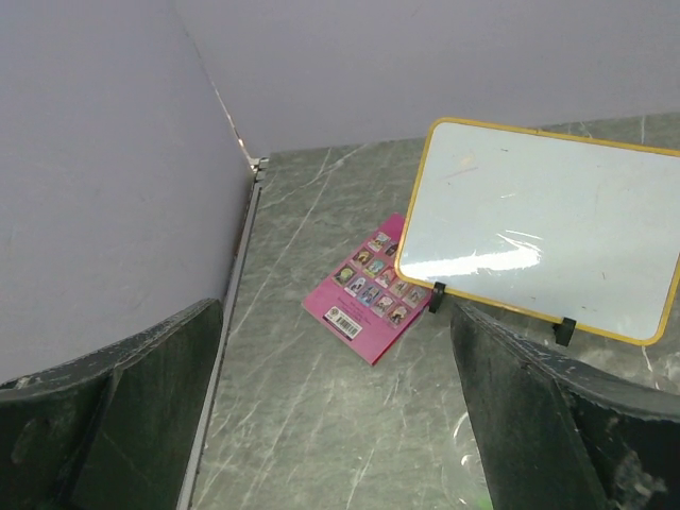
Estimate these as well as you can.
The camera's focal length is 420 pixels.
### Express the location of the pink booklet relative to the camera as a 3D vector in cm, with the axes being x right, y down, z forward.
(3.2, 5.9, 55.1)

